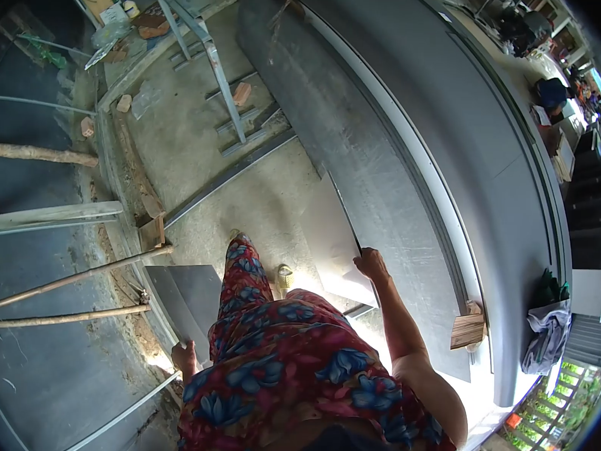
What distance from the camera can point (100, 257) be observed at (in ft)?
3.75

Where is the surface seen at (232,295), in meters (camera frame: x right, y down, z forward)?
(-0.167, 0.174, 0.547)

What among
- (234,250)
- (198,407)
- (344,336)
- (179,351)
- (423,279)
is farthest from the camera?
(423,279)

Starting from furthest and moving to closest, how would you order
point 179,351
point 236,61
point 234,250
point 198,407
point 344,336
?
point 236,61 > point 234,250 > point 179,351 > point 344,336 > point 198,407

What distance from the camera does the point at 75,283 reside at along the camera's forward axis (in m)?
0.84

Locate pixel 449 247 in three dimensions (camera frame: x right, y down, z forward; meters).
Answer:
(0.532, 0.078, 0.712)

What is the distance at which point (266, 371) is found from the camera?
0.23m

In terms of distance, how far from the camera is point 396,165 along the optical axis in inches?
30.11

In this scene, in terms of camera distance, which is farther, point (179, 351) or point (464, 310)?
point (464, 310)

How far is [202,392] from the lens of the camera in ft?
0.68

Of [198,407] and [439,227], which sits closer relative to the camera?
[198,407]

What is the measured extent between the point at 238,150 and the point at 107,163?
862 mm

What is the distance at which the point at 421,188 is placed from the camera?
72.6cm

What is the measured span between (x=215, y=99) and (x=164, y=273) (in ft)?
3.60

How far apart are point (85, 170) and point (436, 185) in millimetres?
2126

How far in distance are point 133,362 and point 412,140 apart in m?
1.81

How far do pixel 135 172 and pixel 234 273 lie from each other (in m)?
1.05

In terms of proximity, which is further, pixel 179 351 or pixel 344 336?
pixel 179 351

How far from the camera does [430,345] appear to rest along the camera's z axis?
93.1 centimetres

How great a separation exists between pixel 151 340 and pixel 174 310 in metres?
0.98

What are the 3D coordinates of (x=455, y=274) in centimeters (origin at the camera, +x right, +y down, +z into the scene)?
(57.3, 17.8, 71.2)

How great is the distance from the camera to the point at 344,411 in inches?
6.47

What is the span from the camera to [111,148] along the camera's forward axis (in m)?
1.11
